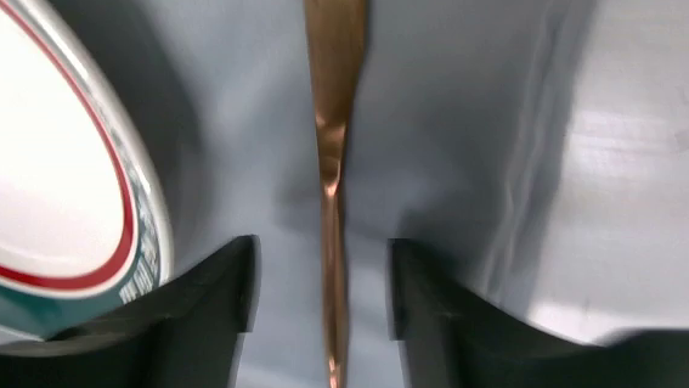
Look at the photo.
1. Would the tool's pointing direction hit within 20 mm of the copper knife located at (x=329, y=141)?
No.
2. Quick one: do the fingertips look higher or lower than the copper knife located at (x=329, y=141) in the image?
Lower.
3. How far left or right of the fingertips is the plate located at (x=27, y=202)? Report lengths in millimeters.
left 122
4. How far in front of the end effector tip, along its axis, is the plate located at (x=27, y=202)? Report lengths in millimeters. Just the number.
37
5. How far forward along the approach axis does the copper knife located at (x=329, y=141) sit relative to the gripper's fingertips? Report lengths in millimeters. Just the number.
16
